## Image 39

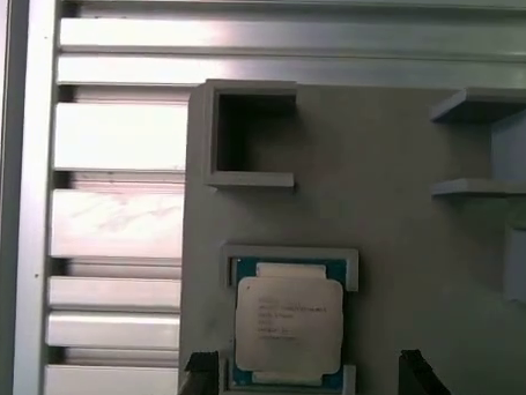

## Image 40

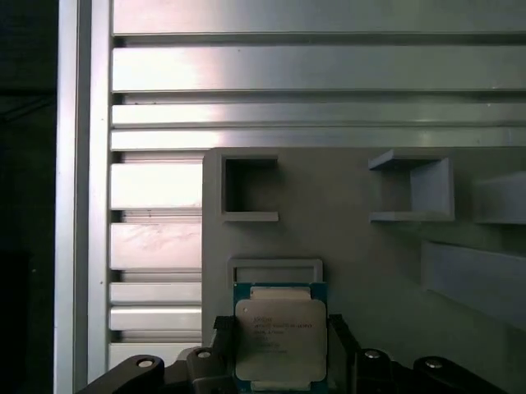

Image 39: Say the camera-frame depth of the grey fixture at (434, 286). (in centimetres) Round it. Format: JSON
{"estimate_cm": 20}
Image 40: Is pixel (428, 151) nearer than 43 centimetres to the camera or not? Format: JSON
{"estimate": true}
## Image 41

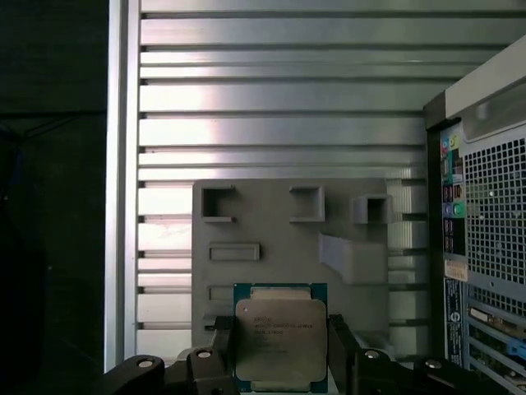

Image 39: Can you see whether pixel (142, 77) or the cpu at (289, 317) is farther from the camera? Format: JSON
{"estimate": "pixel (142, 77)"}
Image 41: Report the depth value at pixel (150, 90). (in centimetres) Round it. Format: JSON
{"estimate_cm": 38}
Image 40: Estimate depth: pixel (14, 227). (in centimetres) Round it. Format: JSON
{"estimate_cm": 107}
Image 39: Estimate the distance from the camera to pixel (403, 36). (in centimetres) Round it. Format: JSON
{"estimate_cm": 21}
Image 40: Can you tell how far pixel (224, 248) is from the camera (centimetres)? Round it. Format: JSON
{"estimate_cm": 21}
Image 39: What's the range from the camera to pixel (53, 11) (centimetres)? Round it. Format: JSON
{"estimate_cm": 21}
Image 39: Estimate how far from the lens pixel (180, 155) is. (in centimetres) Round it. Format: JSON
{"estimate_cm": 21}
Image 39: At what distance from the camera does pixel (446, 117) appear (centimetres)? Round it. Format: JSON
{"estimate_cm": 19}
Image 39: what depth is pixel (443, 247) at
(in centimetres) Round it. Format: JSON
{"estimate_cm": 20}
